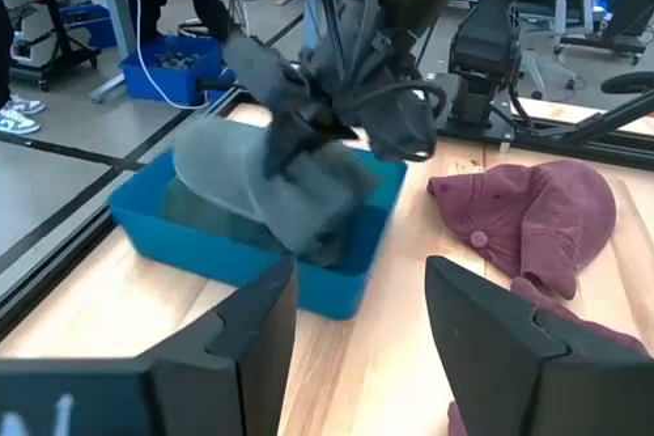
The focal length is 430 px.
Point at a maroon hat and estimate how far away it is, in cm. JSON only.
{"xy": [533, 214], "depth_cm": 44.7}
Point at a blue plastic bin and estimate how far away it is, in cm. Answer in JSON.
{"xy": [204, 253], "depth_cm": 37.4}
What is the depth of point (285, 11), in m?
3.79
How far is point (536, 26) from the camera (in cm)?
279.8
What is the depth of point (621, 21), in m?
3.12
